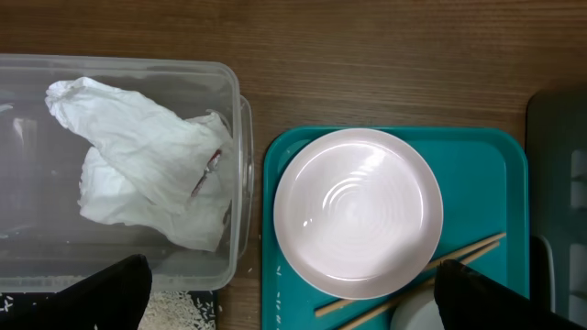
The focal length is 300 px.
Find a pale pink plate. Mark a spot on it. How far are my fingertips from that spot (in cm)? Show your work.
Where the fingertips would meet: at (291, 271), depth ≈ 9.5 cm
Pale pink plate: at (358, 207), depth ≈ 34.2 cm
Forward = object depth − fingertip depth = 34.2 − 9.5 = 24.7 cm
Right of the fingertips ≈ 7.3 cm
Down from the fingertips ≈ 1.4 cm
Total distance = √(forward² + right² + down²) = √(24.7² + 7.3² + 1.4²) = 25.8 cm
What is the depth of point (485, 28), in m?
0.360
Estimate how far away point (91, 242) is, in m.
0.333
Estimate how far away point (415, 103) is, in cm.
35.4
